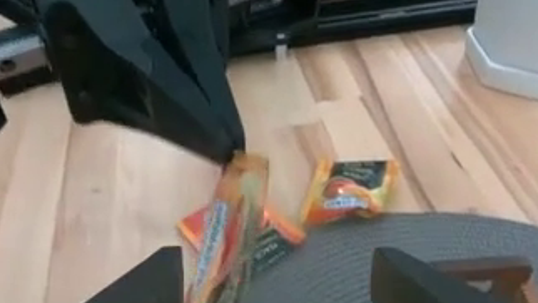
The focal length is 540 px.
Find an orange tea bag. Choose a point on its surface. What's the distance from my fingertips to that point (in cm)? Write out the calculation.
Where the fingertips would meet: at (285, 269), depth ~ 10.9 cm
Orange tea bag: at (350, 190), depth ~ 40.2 cm
Ahead = object depth - fingertip depth = 40.2 - 10.9 = 29.3 cm
Right of the fingertips ~ 7.6 cm
Down from the fingertips ~ -0.9 cm
Total distance = sqrt(ahead**2 + right**2 + down**2) = sqrt(29.3**2 + 7.6**2 + (-0.9)**2) = 30.3 cm
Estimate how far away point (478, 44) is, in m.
0.505
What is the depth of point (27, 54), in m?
0.197
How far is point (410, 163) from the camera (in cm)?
43.6
